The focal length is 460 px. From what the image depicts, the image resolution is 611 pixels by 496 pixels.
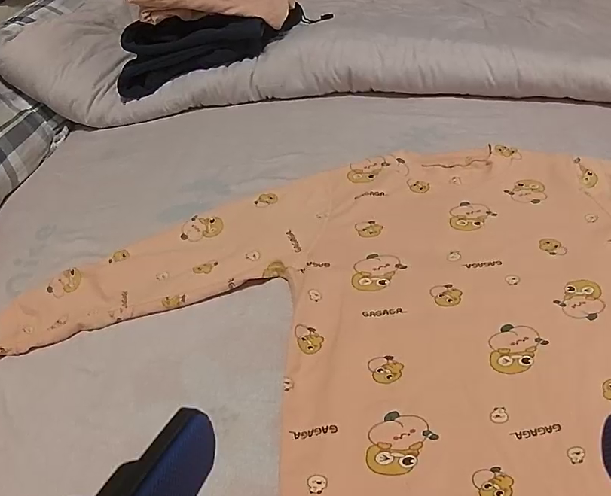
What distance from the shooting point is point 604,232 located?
1.237 feet

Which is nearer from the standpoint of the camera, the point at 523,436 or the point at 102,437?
the point at 523,436

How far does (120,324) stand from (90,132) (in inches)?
19.74

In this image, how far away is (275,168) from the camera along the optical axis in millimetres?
558

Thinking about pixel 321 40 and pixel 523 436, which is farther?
pixel 321 40

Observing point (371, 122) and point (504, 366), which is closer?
point (504, 366)

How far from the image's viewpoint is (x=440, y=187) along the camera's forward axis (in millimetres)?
471

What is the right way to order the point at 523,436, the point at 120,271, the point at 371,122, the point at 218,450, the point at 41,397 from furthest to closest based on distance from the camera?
1. the point at 371,122
2. the point at 120,271
3. the point at 41,397
4. the point at 218,450
5. the point at 523,436

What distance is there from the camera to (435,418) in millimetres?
279

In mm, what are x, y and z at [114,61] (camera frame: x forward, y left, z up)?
(764, 374, 344)

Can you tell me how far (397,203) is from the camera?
462 millimetres

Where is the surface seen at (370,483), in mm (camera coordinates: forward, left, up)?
(255, -34, -144)

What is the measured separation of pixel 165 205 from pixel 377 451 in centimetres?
38.5

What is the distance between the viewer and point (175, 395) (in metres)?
0.337

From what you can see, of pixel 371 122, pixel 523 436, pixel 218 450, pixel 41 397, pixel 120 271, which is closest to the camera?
pixel 523 436

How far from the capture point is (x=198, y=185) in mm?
559

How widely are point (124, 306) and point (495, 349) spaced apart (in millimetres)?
331

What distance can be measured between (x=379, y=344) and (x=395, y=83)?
439 mm

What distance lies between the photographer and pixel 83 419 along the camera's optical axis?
33.3 centimetres

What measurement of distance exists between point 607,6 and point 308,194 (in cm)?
91.0

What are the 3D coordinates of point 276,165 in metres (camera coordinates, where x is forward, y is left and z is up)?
(0.561, 0.038, 0.101)

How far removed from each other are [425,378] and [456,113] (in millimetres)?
423

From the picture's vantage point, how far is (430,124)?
0.582 metres
